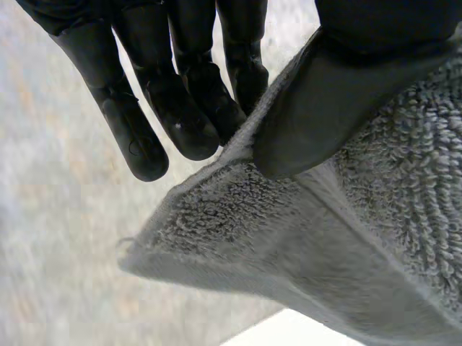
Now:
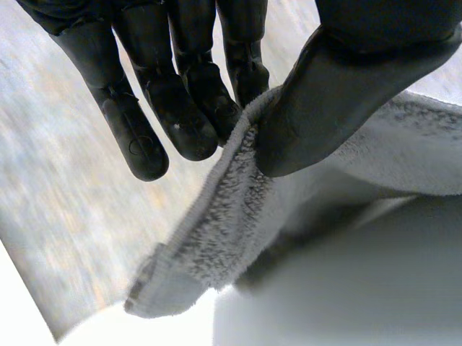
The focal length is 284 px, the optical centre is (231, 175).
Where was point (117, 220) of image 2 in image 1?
[83, 330]
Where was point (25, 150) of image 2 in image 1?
out of view
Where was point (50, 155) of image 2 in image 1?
[20, 262]
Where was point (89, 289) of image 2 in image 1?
out of view
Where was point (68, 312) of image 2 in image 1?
out of view
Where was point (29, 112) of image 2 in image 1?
[5, 220]
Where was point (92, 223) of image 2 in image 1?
[56, 334]
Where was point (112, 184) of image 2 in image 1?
[82, 292]
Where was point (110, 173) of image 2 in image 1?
[81, 280]
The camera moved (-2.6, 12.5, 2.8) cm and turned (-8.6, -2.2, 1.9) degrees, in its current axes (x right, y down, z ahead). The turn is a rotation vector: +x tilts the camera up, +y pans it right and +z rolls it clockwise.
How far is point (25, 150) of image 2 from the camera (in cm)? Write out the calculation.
Same point in image 1: out of view, so can't triangulate
Depth ≈ 48.6 cm
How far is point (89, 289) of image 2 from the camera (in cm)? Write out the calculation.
Same point in image 1: out of view, so can't triangulate
Depth ≈ 51.2 cm
